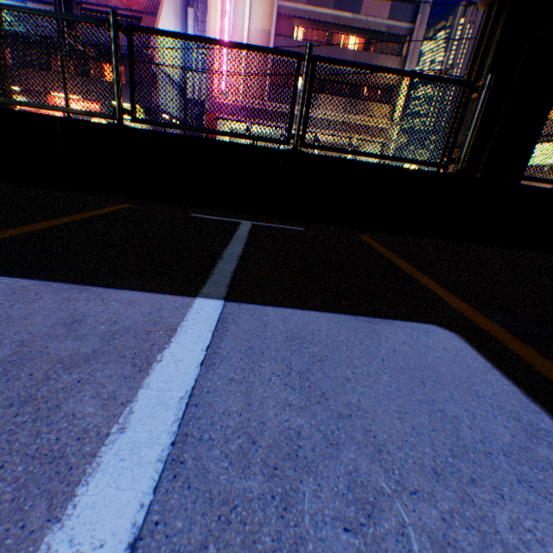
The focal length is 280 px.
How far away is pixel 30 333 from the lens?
959 mm

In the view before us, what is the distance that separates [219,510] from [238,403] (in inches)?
10.6

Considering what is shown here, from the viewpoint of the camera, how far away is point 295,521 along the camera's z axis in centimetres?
54

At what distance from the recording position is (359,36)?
21.5 metres

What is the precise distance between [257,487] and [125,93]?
2728 centimetres

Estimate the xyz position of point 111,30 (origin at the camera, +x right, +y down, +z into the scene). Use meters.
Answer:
(-2.10, -3.13, 3.52)

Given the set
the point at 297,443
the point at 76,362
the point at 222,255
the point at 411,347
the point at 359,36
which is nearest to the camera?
the point at 297,443

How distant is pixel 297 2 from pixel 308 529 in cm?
2772

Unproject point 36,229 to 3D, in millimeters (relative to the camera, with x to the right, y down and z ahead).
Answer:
(-1783, -350, 2057)

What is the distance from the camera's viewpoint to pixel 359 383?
94 centimetres

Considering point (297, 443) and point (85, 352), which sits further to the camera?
point (85, 352)

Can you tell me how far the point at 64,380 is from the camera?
0.79 metres

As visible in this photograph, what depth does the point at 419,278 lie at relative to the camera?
217cm

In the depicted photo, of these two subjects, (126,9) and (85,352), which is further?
(126,9)

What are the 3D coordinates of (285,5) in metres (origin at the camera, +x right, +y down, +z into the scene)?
(0.65, -19.33, 19.73)

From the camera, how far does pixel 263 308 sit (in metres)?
1.35

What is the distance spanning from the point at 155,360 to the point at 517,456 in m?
1.08

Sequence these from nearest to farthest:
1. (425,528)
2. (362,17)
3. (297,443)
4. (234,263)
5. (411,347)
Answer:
(425,528) < (297,443) < (411,347) < (234,263) < (362,17)

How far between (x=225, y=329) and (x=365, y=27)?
27.4 metres

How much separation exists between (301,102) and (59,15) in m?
3.35

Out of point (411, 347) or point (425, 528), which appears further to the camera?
point (411, 347)

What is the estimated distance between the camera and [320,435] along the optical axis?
2.40 ft

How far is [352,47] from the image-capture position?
22.6m
